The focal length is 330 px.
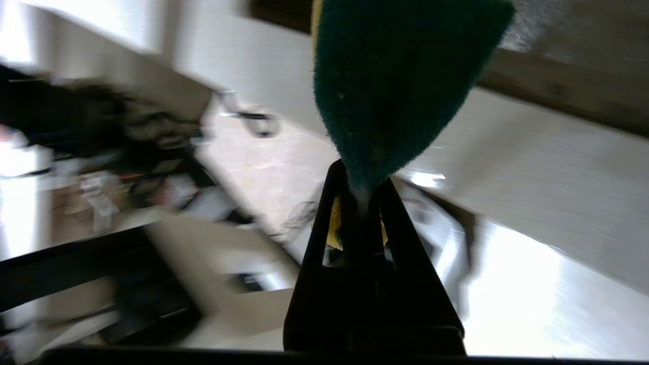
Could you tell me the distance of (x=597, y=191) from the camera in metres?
0.243

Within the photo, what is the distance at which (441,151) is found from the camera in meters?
0.301

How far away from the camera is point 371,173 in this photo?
0.322 feet

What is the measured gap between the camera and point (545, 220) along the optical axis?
262mm

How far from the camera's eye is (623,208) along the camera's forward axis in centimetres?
23.6

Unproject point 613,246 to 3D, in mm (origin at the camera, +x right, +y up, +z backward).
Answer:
(213, -46, -241)

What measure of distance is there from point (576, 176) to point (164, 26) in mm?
610

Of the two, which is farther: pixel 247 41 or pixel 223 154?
pixel 223 154

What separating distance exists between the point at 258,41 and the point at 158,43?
0.252 meters

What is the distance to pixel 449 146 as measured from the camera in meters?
0.297

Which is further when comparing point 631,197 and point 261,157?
point 261,157

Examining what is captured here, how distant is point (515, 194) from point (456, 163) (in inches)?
2.14

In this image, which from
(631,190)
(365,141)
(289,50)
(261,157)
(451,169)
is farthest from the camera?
(261,157)

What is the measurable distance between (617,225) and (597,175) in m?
0.039

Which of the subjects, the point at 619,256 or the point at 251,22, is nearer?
the point at 619,256

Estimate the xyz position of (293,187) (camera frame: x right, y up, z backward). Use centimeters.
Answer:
(-14.7, -1.5, -148.5)

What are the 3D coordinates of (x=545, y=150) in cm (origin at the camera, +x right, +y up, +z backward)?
(17.4, 2.7, -25.8)

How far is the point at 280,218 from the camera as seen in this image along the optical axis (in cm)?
152.2

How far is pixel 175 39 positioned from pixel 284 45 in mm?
247

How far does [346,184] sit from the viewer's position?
0.106 metres

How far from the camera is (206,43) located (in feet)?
1.587

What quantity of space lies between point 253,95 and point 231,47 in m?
0.081

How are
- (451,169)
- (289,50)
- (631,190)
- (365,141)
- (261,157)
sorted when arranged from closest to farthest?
(365,141), (631,190), (451,169), (289,50), (261,157)
